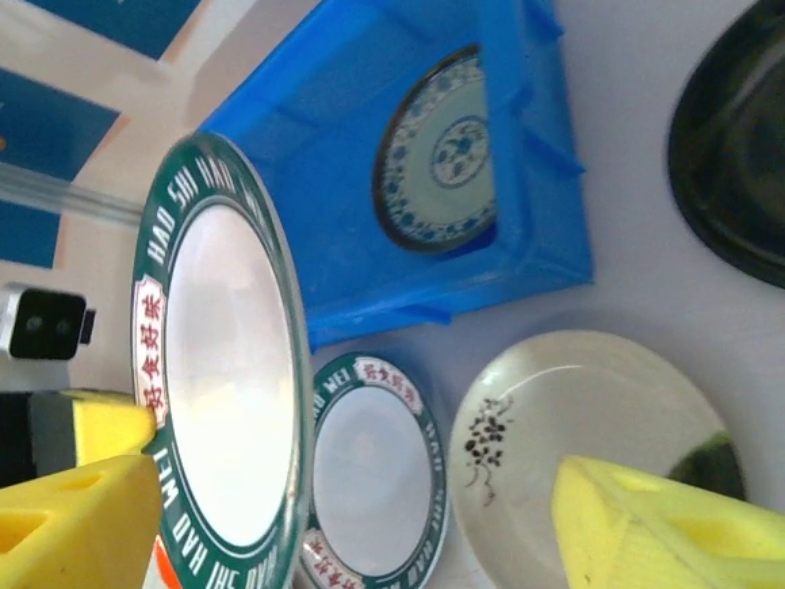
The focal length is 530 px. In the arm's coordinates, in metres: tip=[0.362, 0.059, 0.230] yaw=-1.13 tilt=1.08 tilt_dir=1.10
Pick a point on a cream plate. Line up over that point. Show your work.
Cream plate: pixel (582, 393)
Spot straight below the gripper: (722, 470)
Error right in the image ~ -0.061 m
Error up in the image ~ 0.038 m
Image right, in the arm's axes = (cos(yaw), sin(yaw)) = (cos(-1.13), sin(-1.13)) = (0.427, -0.904)
Image up, in the arm's axes = (-sin(yaw), cos(yaw)) = (0.904, 0.427)
Move = error right * image right + error up * image up = -0.061 * (0.427, -0.904) + 0.038 * (0.904, 0.427) = (0.008, 0.071) m
New position = tip + move = (0.362, 0.059) + (0.008, 0.071) = (0.370, 0.130) m
Distance to move = sqrt(0.008**2 + 0.071**2) = 0.071 m
Already lined up (within 0.02 m)? 0.071 >= 0.02, so no
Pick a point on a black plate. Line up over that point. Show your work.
Black plate: pixel (726, 145)
Spot straight below the gripper: (722, 470)
Error right in the image ~ 0.027 m
Error up in the image ~ 0.142 m
Image right, in the arm's axes = (cos(yaw), sin(yaw)) = (cos(-1.13), sin(-1.13)) = (0.427, -0.904)
Image up, in the arm's axes = (-sin(yaw), cos(yaw)) = (0.904, 0.427)
Move = error right * image right + error up * image up = 0.027 * (0.427, -0.904) + 0.142 * (0.904, 0.427) = (0.140, 0.036) m
New position = tip + move = (0.362, 0.059) + (0.140, 0.036) = (0.502, 0.095) m
Distance to move = sqrt(0.140**2 + 0.036**2) = 0.145 m
Already lined up (within 0.02 m)? 0.145 >= 0.02, so no
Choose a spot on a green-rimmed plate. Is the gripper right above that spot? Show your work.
Green-rimmed plate: pixel (221, 355)
Spot straight below the gripper: (722, 470)
Error right in the image ~ -0.138 m
Error up in the image ~ 0.047 m
Image right, in the arm's axes = (cos(yaw), sin(yaw)) = (cos(-1.13), sin(-1.13)) = (0.427, -0.904)
Image up, in the arm's axes = (-sin(yaw), cos(yaw)) = (0.904, 0.427)
Move = error right * image right + error up * image up = -0.138 * (0.427, -0.904) + 0.047 * (0.904, 0.427) = (-0.016, 0.145) m
New position = tip + move = (0.362, 0.059) + (-0.016, 0.145) = (0.346, 0.204) m
Distance to move = sqrt((-0.016)**2 + 0.145**2) = 0.146 m
Lined up (within 0.02 m)? 0.146 >= 0.02, so no
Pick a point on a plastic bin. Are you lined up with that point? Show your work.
Plastic bin: pixel (314, 108)
Spot straight below the gripper: (722, 470)
Error right in the image ~ -0.261 m
Error up in the image ~ 0.311 m
Image right, in the arm's axes = (cos(yaw), sin(yaw)) = (cos(-1.13), sin(-1.13)) = (0.427, -0.904)
Image up, in the arm's axes = (-sin(yaw), cos(yaw)) = (0.904, 0.427)
Move = error right * image right + error up * image up = -0.261 * (0.427, -0.904) + 0.311 * (0.904, 0.427) = (0.170, 0.369) m
New position = tip + move = (0.362, 0.059) + (0.170, 0.369) = (0.532, 0.428) m
Distance to move = sqrt(0.170**2 + 0.369**2) = 0.406 m
Lined up (within 0.02 m)? 0.406 >= 0.02, so no
